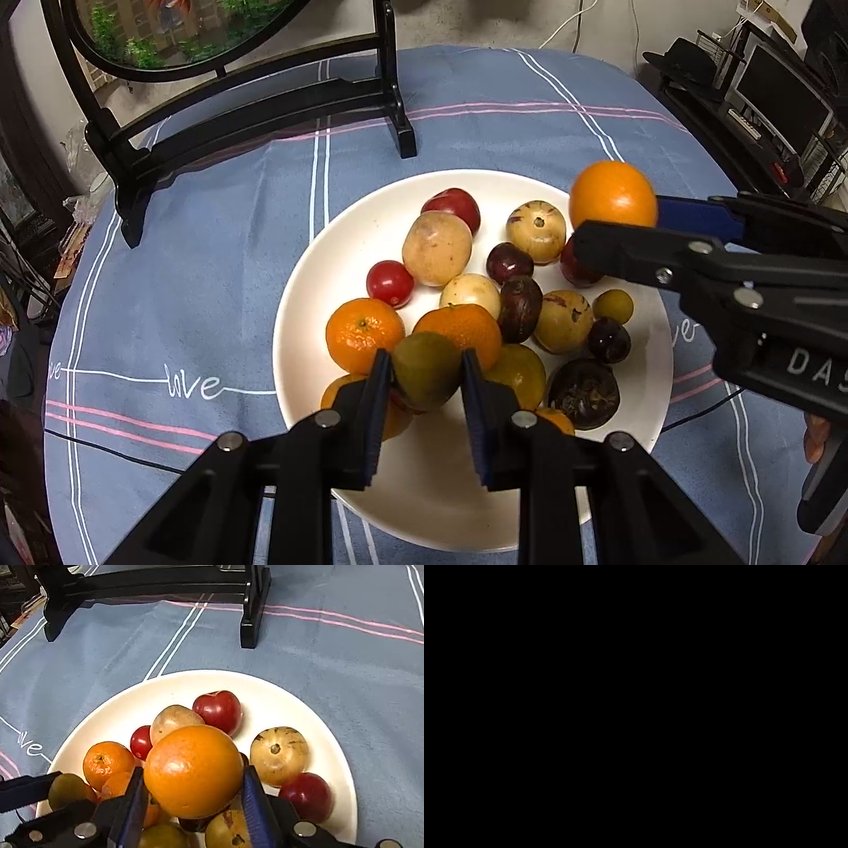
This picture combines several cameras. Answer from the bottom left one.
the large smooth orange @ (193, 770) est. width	3.6 cm
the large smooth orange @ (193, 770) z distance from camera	10.2 cm
